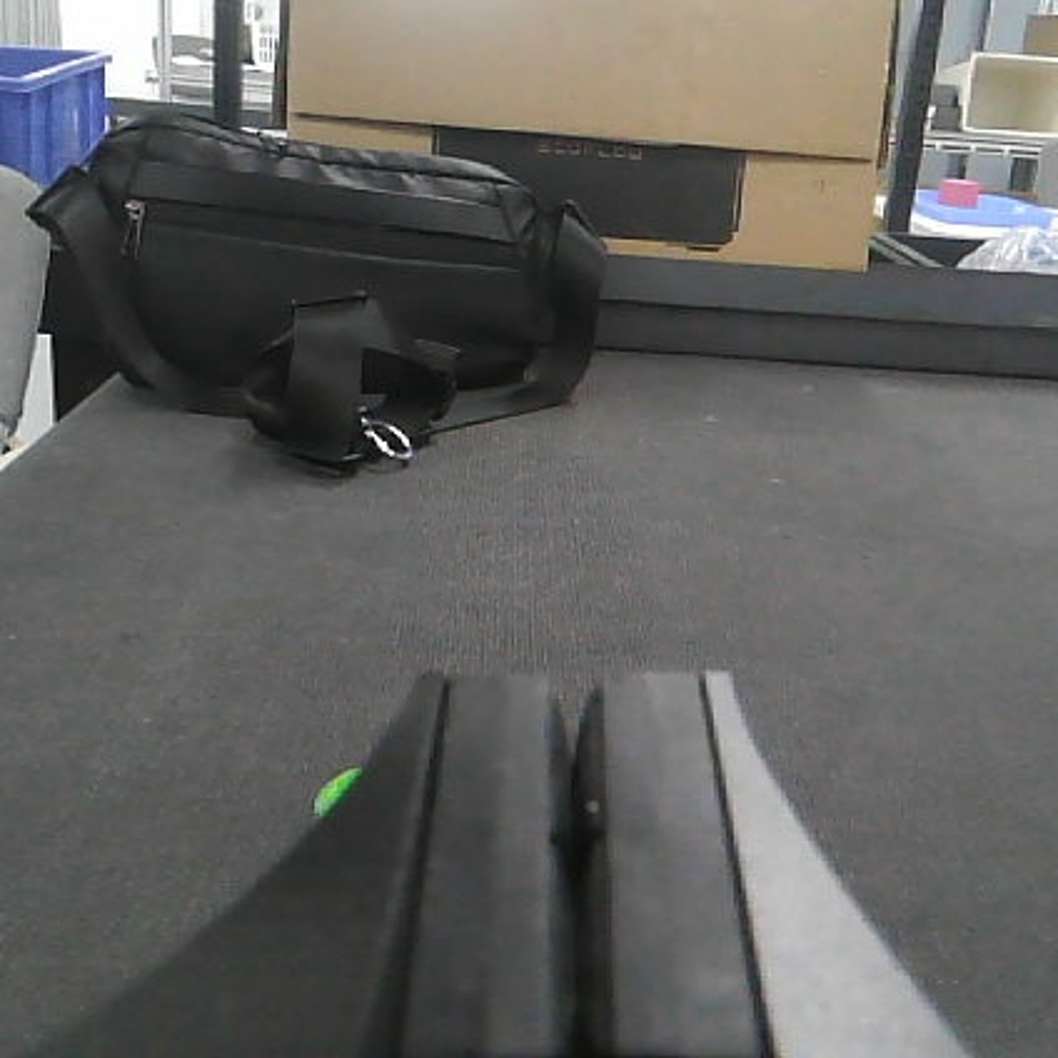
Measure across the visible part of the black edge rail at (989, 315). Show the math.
Physical size ~ 7.8 cm
Opposite edges: (987, 375), (992, 275)
Apparent size = sqrt((992 - 987)**2 + (375 - 275)**2) = 100 px
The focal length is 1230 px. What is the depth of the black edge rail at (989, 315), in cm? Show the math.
Distance from the camera = focal length * physical size / apparent size = 1230 * 7.8 / 100 = 95.9 cm
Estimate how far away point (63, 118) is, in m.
1.510
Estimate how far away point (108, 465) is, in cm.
65.7
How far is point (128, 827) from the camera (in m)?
0.369
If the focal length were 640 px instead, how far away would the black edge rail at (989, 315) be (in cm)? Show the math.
Distance from the camera = focal length * physical size / apparent size = 640 * 7.8 / 100 = 49.9 cm
